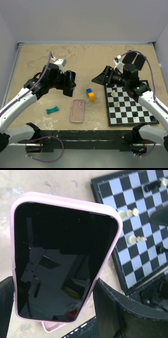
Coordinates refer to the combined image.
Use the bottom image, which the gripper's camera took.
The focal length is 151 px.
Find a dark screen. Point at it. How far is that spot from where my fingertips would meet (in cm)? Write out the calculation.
Where the fingertips would meet: pixel (54, 280), depth ≈ 14.8 cm
Dark screen: pixel (58, 261), depth ≈ 11.7 cm
Ahead = object depth - fingertip depth = 11.7 - 14.8 = -3.1 cm
Right of the fingertips ≈ 0.5 cm
Down from the fingertips ≈ -2.0 cm
Total distance = √(ahead² + right² + down²) = √((-3.1)² + 0.5² + (-2.0)²) = 3.7 cm
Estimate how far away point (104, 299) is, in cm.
10.4
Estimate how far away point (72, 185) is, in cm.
35.1
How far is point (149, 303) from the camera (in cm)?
46.1
